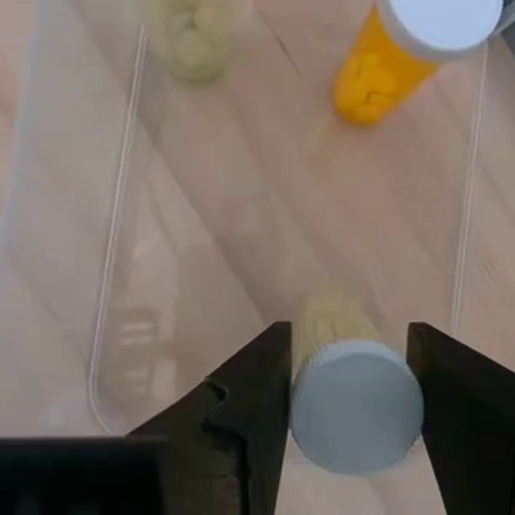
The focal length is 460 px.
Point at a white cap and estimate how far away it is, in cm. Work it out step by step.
Location: (358, 395)
Edge pixels: (356, 341), (356, 474)
Size in pixels = 474 − 341 = 133 px
Actual size ≈ 2.6 cm
Depth = focal length × actual size / size in pixels = 460 × 2.6 / 133 = 9.0 cm
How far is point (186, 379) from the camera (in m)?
0.150
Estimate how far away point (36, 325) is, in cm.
14.2
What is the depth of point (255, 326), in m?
0.155
